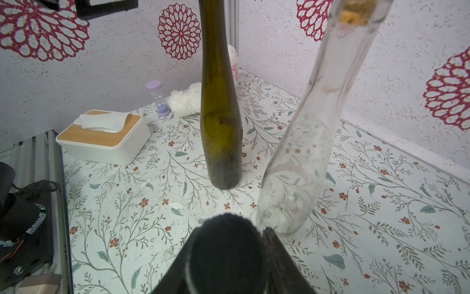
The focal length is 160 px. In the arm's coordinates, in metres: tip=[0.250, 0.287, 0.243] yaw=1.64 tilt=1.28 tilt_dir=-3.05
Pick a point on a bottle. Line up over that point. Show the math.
Bottle: at (221, 120)
Where the gripper would land: below the picture
Gap right in the picture ≈ -0.022 m
Gap up in the picture ≈ 0.171 m
Picture right, in the arm's axes = (cos(yaw), sin(yaw)) = (cos(1.64), sin(1.64)) = (-0.069, 0.998)
Picture up, in the arm's axes = (-sin(yaw), cos(yaw)) = (-0.998, -0.069)
Move = gap right × picture right + gap up × picture up = -0.022 × (-0.069, 0.998) + 0.171 × (-0.998, -0.069) = (-0.169, -0.034) m
New position = tip + move = (0.250, 0.287) + (-0.169, -0.034) = (0.081, 0.253) m
Distance to move = √((-0.169)² + (-0.034)²) = 0.172 m
Lined up to begin with (within 0.02 m)? 0.172 ≥ 0.02, so no
